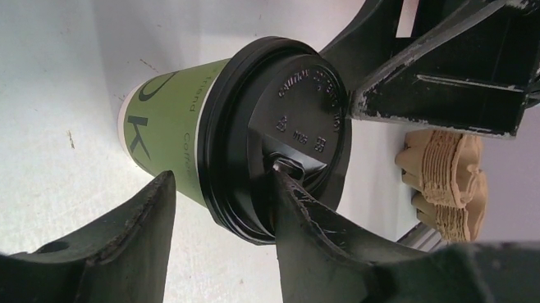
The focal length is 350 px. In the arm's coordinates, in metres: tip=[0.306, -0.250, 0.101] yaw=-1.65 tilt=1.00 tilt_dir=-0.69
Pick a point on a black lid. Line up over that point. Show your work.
Black lid: pixel (273, 121)
Where the gripper would land: (222, 179)
Error right in the picture ~ 0.007 m
Error up in the picture ~ 0.026 m
Picture right, in the arm's axes = (cos(yaw), sin(yaw)) = (cos(-1.65), sin(-1.65)) = (-0.079, -0.997)
Picture up, in the arm's axes = (-sin(yaw), cos(yaw)) = (0.997, -0.079)
Move = error right * picture right + error up * picture up = 0.007 * (-0.079, -0.997) + 0.026 * (0.997, -0.079) = (0.025, -0.009) m
Goal = tip + move = (0.306, -0.250) + (0.025, -0.009) = (0.331, -0.259) m
Length of the move = sqrt(0.025**2 + (-0.009)**2) = 0.027 m
Lined up to begin with (within 0.02 m)? 0.027 >= 0.02, so no
